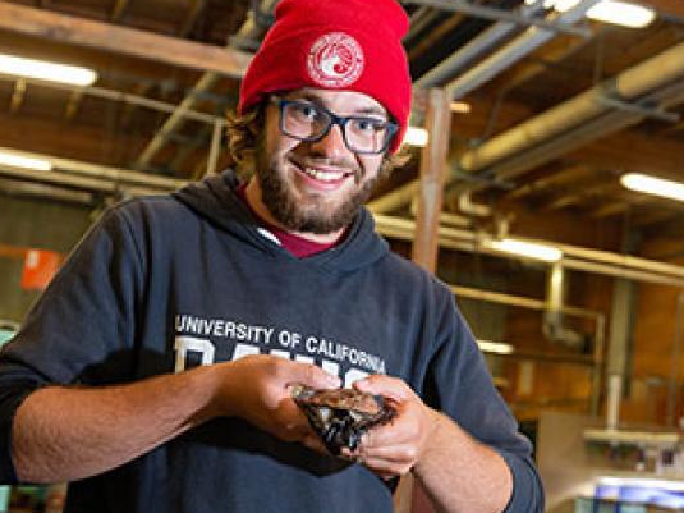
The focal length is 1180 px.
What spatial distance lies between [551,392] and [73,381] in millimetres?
7638

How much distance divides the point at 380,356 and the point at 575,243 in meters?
7.26

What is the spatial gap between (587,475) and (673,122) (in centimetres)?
245

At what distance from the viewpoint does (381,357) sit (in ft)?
4.40

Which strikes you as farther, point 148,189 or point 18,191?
point 18,191

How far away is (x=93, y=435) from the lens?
3.66 feet

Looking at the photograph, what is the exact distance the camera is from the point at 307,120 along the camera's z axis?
134 cm

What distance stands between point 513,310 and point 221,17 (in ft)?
8.65

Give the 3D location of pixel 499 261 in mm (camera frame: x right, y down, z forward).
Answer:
(1024, 33, 7679)

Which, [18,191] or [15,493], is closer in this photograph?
[15,493]

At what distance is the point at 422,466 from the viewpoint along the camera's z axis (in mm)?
1163

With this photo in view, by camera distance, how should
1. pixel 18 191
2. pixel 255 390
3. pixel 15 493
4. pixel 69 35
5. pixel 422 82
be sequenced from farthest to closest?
1. pixel 18 191
2. pixel 15 493
3. pixel 422 82
4. pixel 69 35
5. pixel 255 390

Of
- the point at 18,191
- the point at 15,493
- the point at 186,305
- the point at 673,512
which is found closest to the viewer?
the point at 186,305

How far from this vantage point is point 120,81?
664 centimetres

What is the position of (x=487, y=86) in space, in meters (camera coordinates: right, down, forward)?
(0.88, -1.03, 7.12)

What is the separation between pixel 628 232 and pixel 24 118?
4.10 metres

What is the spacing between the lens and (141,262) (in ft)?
4.18

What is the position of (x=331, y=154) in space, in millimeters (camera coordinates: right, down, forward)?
(-11, -112, 1294)

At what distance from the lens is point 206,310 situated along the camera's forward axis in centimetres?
127

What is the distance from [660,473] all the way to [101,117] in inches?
157

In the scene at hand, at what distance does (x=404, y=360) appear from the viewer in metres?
1.38

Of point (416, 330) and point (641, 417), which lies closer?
point (416, 330)

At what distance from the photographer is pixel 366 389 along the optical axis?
1023mm
